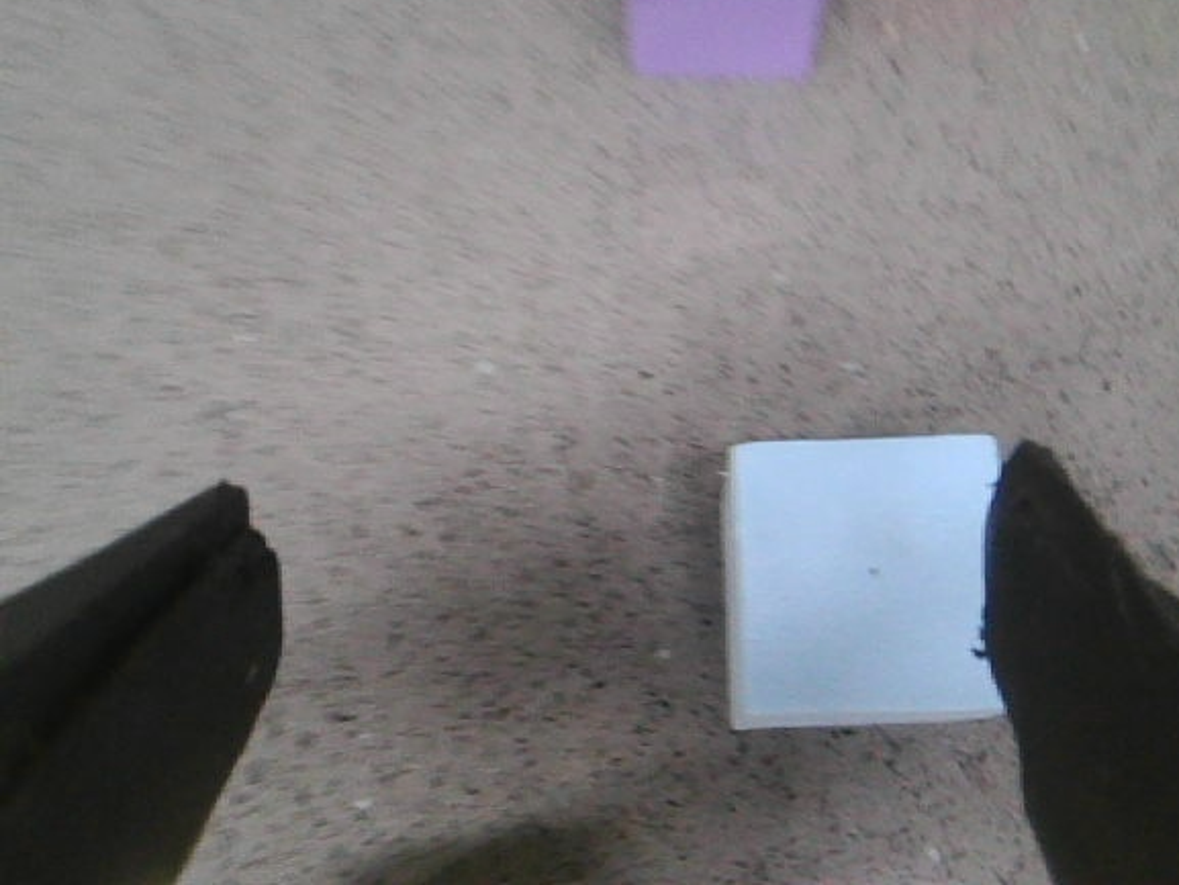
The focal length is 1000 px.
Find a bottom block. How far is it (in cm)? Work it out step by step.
Pixel: (732, 21)
Edges: (628, 18), (820, 18)
Size in the image = 820 - 628 = 192 px
Actual size ≈ 6.0 cm
Depth = focal length × actual size / size in the image = 1000 × 6.0 / 192 = 31.2 cm
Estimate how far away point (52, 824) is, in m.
0.064
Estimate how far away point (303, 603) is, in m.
0.274
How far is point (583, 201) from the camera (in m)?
0.325
